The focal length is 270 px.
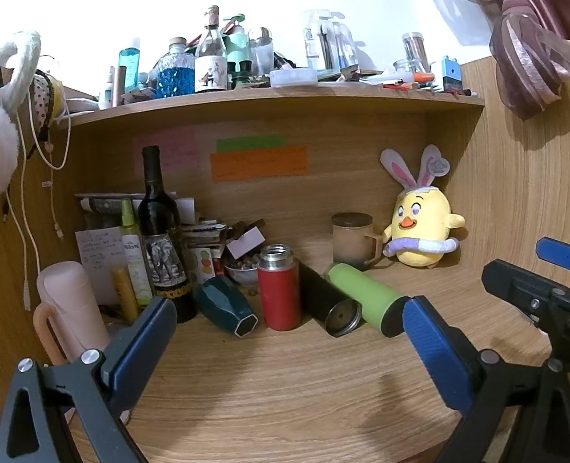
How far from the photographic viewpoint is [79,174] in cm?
40.5

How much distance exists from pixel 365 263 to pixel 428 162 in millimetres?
285

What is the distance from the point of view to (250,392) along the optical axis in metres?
0.288

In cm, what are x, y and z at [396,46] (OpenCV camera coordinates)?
(29.3, -48.5, 55.1)

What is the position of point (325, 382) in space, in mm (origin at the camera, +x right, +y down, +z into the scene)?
(49, 186, 296)

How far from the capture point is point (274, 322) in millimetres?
406

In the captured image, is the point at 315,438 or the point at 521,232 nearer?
the point at 315,438

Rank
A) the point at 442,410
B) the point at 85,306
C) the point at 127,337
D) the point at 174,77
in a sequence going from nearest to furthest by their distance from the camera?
the point at 127,337 < the point at 442,410 < the point at 85,306 < the point at 174,77

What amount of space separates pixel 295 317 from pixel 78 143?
51.1 centimetres

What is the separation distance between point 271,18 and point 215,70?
0.307 m

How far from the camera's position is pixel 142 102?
313mm

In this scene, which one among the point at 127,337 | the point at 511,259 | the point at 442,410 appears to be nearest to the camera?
the point at 127,337

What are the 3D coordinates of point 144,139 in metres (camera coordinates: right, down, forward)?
(-0.313, -0.200, 0.523)

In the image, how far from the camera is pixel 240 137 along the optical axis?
0.556 m

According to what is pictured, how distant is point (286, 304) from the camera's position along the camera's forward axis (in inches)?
15.50

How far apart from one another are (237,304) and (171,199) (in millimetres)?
196

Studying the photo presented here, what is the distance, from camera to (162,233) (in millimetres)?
390

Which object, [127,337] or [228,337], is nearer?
[127,337]

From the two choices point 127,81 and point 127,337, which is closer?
point 127,337

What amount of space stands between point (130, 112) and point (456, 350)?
1.379 ft

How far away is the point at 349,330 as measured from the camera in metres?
0.389

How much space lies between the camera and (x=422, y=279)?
517mm

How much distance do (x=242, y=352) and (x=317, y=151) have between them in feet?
1.435
